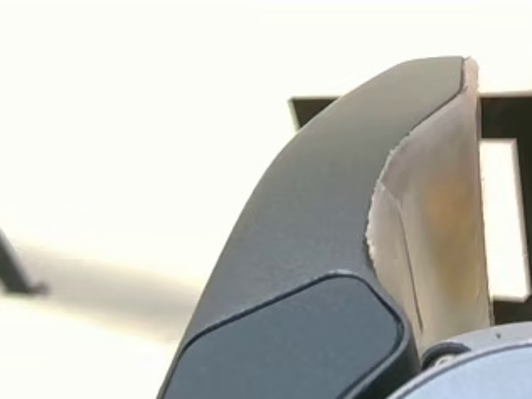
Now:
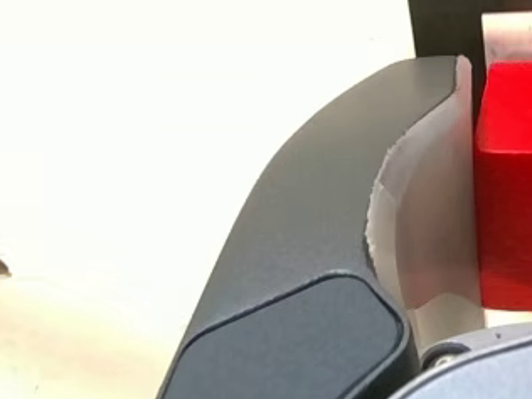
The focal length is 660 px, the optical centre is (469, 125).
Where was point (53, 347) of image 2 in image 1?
[81, 349]
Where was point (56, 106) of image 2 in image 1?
[77, 184]
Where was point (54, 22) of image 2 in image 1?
[74, 131]
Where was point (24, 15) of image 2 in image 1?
[55, 126]
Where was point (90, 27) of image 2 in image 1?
[96, 136]
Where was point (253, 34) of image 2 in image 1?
[200, 146]
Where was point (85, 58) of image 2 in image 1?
[94, 154]
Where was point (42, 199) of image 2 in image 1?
[70, 245]
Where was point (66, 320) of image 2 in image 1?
[89, 330]
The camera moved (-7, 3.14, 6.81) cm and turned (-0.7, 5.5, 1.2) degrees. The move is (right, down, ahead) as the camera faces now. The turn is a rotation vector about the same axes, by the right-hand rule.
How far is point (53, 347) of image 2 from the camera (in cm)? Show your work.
In image 1: (81, 349)
Lens distortion: too large to triangulate
Estimated depth ≈ 25.3 cm
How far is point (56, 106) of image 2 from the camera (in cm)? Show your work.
In image 1: (77, 184)
Lens distortion: small
Corrected for the turn = (77, 184) rotated by (0.7, -5.5, -1.2) degrees = (-12, 189)
Shift in y = 189 - 106 = 83 px
Pixels from centre = 189 - 125 = 64 px
Depth = (focal length × move down - pixels from centre × move ahead) / shift = (660 × 3.14 - 64 × 6.81) / 83 = (2072.4 - 435.84) / 83 = 1636.56 / 83 = 19.7 cm
